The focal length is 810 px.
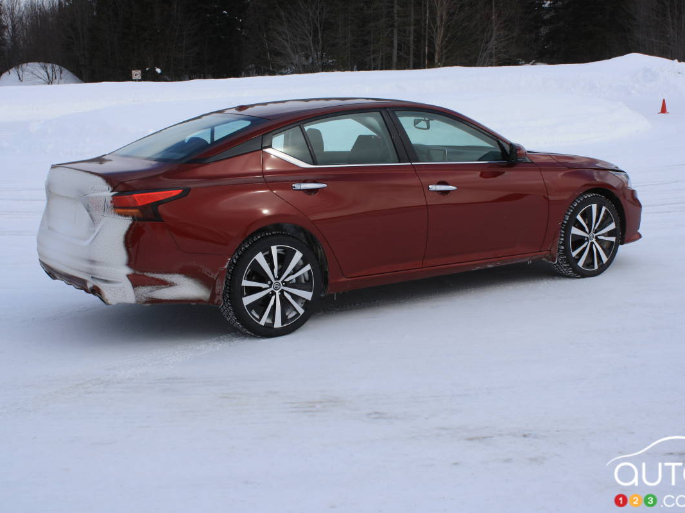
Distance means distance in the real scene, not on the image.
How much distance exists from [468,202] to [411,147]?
596 mm

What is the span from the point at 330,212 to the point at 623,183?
296cm

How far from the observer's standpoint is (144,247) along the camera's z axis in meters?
4.91

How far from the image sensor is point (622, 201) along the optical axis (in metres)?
6.95

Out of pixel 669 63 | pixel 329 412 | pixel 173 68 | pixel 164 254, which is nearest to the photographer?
pixel 329 412

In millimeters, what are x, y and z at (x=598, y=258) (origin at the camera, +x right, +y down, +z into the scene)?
(2179, 14, 6907)

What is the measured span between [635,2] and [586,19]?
4599mm

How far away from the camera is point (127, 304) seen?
6.55 m

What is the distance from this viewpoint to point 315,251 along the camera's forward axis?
218 inches

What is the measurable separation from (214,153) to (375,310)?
1.79 metres

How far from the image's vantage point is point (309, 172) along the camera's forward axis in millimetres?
5467

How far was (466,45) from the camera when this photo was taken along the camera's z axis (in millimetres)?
58365

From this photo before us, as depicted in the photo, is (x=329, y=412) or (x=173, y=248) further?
(x=173, y=248)

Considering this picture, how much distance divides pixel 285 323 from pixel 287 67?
58.1 m

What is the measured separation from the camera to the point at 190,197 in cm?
499

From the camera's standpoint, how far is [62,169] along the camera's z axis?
548 centimetres

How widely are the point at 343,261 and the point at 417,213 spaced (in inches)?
26.2

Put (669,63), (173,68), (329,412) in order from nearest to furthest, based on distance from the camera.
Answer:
(329,412), (669,63), (173,68)

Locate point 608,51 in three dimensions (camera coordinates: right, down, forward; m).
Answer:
(22.92, -17.69, 70.03)

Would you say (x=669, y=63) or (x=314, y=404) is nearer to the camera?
(x=314, y=404)

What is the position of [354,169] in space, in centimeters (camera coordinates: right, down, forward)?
(8, -61, 564)

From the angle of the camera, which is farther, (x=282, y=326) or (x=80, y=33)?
(x=80, y=33)

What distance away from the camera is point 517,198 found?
20.6 ft
